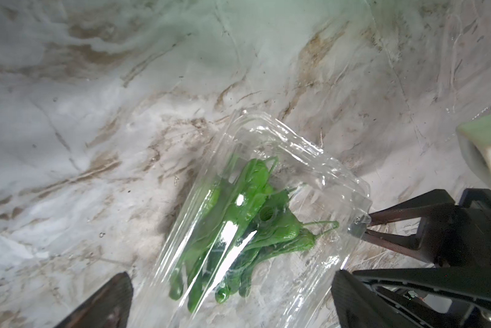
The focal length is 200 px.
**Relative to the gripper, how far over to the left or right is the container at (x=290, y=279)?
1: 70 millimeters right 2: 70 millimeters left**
1

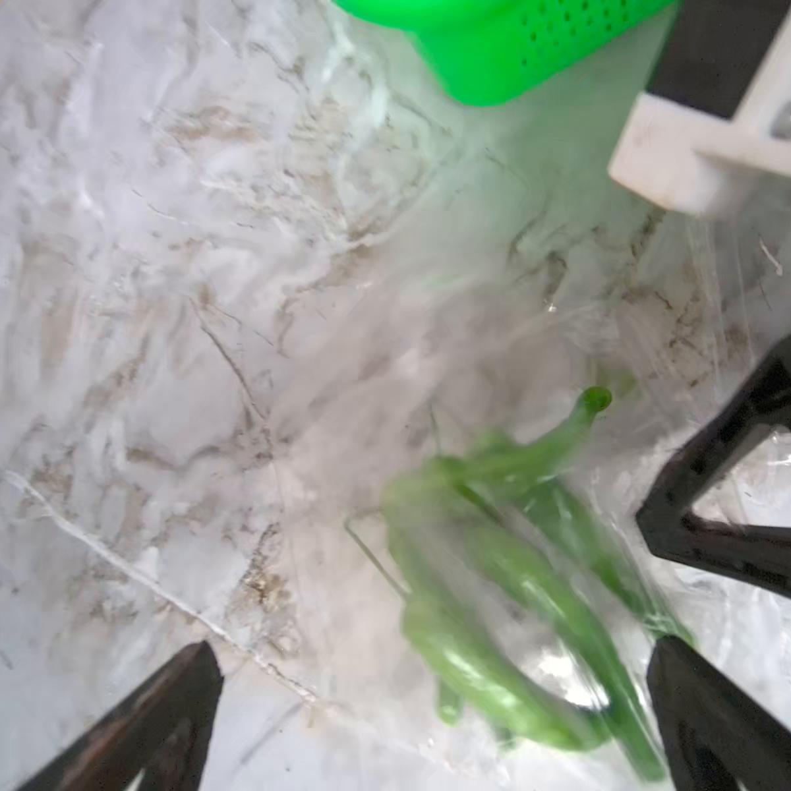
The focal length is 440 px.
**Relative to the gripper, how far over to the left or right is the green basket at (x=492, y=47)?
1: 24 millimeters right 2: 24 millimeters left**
1

